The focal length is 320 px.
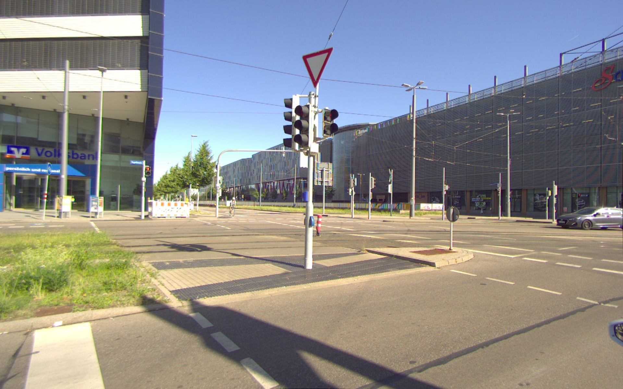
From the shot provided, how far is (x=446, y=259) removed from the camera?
736 centimetres

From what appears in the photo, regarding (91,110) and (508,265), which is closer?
(508,265)

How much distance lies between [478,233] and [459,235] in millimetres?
1718

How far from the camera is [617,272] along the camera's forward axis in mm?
6596

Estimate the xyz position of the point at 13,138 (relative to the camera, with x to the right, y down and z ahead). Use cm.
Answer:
(-2457, -456, 2612)

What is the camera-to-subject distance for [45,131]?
27.4 m

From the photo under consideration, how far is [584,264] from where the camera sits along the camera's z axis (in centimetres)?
744

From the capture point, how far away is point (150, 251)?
7628 mm

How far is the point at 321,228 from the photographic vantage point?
50.1 ft

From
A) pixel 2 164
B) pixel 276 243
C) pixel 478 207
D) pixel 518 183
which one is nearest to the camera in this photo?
pixel 276 243

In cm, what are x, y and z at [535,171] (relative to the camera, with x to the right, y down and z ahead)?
(3728, -409, 5367)

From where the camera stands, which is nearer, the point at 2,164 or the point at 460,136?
the point at 2,164

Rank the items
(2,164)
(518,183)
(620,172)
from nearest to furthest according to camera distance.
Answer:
1. (2,164)
2. (620,172)
3. (518,183)

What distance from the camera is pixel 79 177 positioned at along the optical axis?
31.7 m

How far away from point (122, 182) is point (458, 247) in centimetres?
3532

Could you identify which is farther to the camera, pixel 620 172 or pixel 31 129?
pixel 620 172

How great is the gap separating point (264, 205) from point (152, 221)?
35.1 m

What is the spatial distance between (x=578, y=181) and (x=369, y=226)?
49.3 meters

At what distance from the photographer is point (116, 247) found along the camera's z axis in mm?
7294

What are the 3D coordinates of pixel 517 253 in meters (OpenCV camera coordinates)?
(5.49, 1.47, 8.61)

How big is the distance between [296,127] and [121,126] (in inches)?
1193

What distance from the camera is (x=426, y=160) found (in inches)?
2900

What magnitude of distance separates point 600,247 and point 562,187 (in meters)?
51.1
